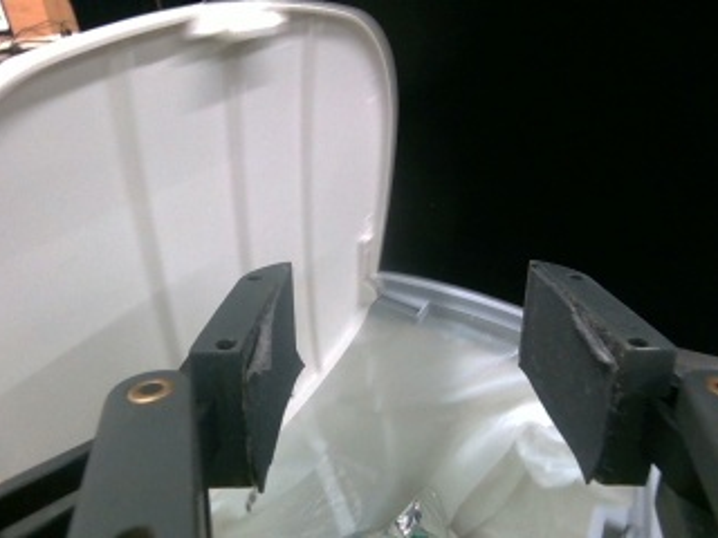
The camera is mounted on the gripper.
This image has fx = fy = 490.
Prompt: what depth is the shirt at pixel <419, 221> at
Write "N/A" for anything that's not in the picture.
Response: N/A

